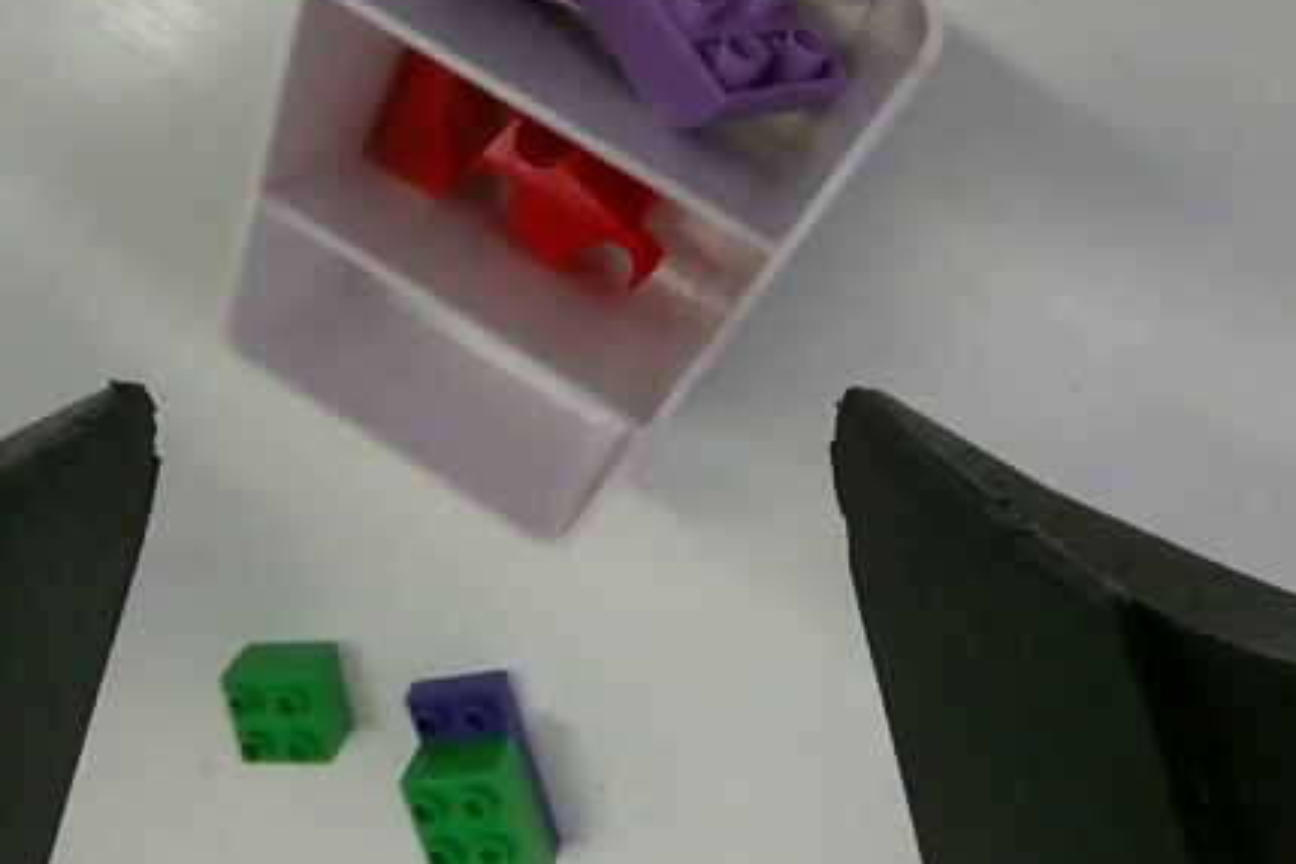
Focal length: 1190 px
Picture-wise, does getting the purple brick at (708, 1) to the lone green brick at (285, 705) require moving it down or up? Down
The purple brick at (708, 1) doesn't move. Which way, right or left, does the lone green brick at (285, 705) need to travel in the image to reach it? Right
Is the lone green brick at (285, 705) wider than what fits between fingers that open to 2cm? Answer yes or no. Yes
is the purple brick at (708, 1) farther from the camera than the lone green brick at (285, 705) or closer? one word please Closer
